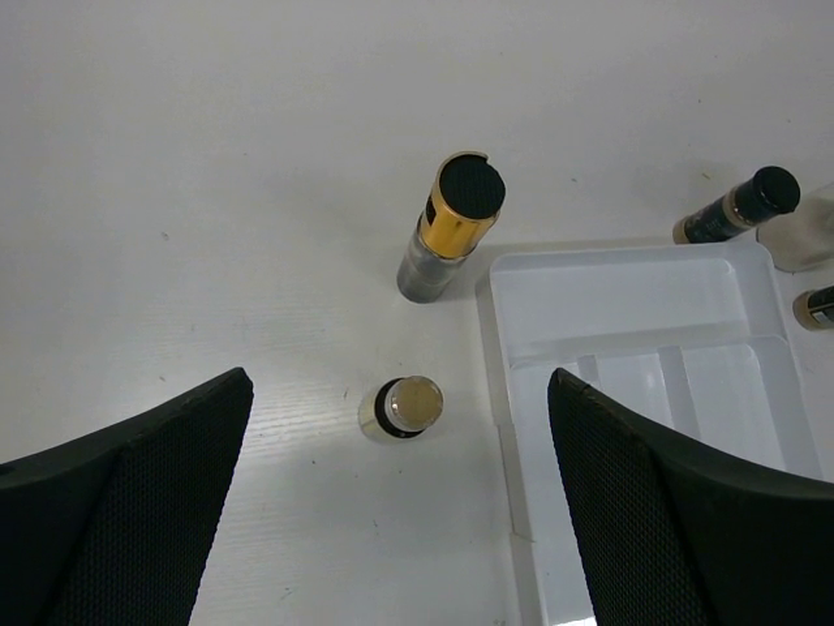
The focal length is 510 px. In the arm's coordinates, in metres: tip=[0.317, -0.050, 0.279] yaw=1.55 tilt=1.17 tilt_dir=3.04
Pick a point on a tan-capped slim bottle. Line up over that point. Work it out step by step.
Tan-capped slim bottle: at (407, 407)
Where the gripper would land: (350, 430)
Gap right in the image ~ 0.022 m
Gap up in the image ~ 0.003 m
Image right, in the arm's axes = (cos(yaw), sin(yaw)) = (cos(1.55), sin(1.55)) = (0.021, 1.000)
Image up, in the arm's axes = (-sin(yaw), cos(yaw)) = (-1.000, 0.021)
Move = gap right * image right + gap up * image up = 0.022 * (0.021, 1.000) + 0.003 * (-1.000, 0.021) = (-0.003, 0.022) m
New position = tip + move = (0.317, -0.050) + (-0.003, 0.022) = (0.314, -0.028) m
Distance to move = sqrt((-0.003)**2 + 0.022**2) = 0.022 m
Lined up before the move (within 0.02 m)? 0.022 >= 0.02, so no
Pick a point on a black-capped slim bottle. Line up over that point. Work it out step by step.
Black-capped slim bottle: at (451, 228)
Where the gripper would land: (350, 430)
Gap right in the image ~ 0.045 m
Gap up in the image ~ 0.103 m
Image right, in the arm's axes = (cos(yaw), sin(yaw)) = (cos(1.55), sin(1.55)) = (0.021, 1.000)
Image up, in the arm's axes = (-sin(yaw), cos(yaw)) = (-1.000, 0.021)
Move = gap right * image right + gap up * image up = 0.045 * (0.021, 1.000) + 0.103 * (-1.000, 0.021) = (-0.102, 0.047) m
New position = tip + move = (0.317, -0.050) + (-0.102, 0.047) = (0.215, -0.003) m
Distance to move = sqrt((-0.102)**2 + 0.047**2) = 0.112 m
Lined up before the move (within 0.02 m)? 0.112 >= 0.02, so no
